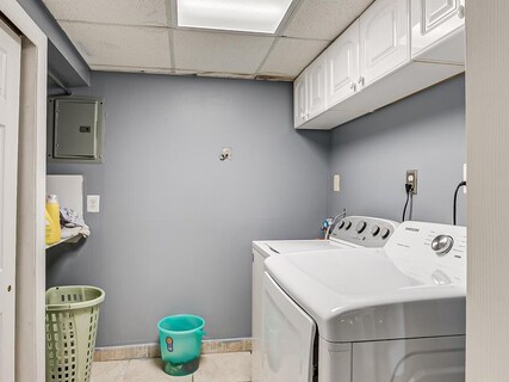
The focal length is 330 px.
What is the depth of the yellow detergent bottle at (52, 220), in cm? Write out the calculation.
Opposite edges: (53, 194), (53, 244)
Physical size ≈ 28.0 cm
Apparent size = 244 - 194 = 50 px
Distance from the camera = focal length × physical size / apparent size = 330 × 28.0 / 50 = 184.8 cm
